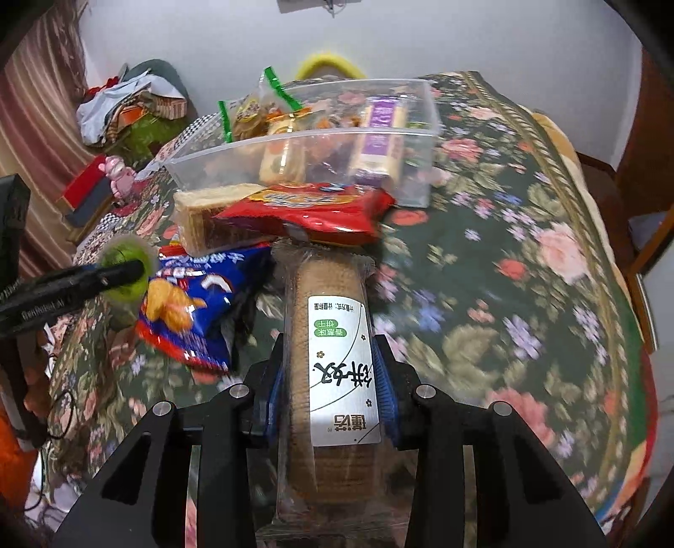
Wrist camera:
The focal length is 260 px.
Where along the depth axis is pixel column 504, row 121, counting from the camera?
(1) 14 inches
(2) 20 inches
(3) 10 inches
3
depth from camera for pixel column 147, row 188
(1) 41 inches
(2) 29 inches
2
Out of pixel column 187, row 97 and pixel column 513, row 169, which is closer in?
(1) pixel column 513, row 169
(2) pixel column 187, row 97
1
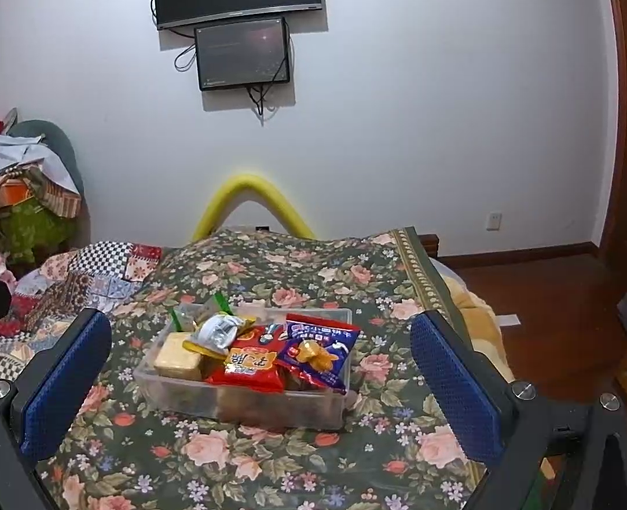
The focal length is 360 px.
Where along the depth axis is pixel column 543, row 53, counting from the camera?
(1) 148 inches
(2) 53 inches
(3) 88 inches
2
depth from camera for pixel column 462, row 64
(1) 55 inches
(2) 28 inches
1
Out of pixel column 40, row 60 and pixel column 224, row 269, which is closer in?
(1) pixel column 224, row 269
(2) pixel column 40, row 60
1
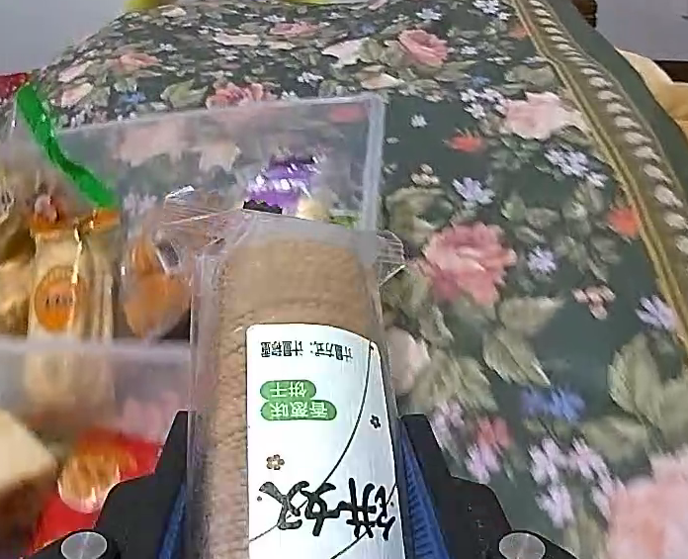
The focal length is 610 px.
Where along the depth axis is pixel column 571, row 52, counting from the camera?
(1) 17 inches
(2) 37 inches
1
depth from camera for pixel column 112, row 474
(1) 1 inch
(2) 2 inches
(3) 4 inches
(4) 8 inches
4
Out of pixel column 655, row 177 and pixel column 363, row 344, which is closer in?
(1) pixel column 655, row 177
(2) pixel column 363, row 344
2
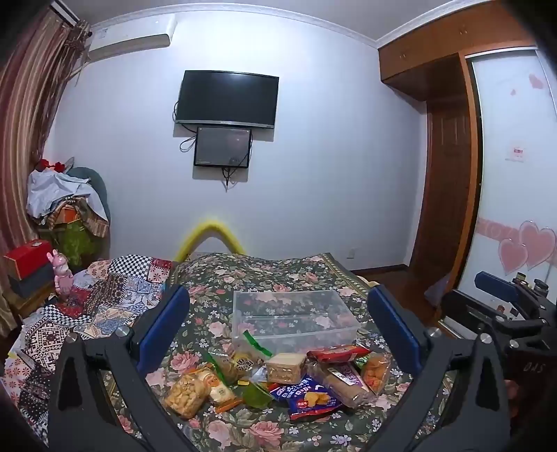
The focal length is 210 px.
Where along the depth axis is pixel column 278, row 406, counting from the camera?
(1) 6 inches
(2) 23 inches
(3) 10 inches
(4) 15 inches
3
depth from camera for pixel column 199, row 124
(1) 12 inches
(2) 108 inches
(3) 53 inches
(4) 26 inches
3
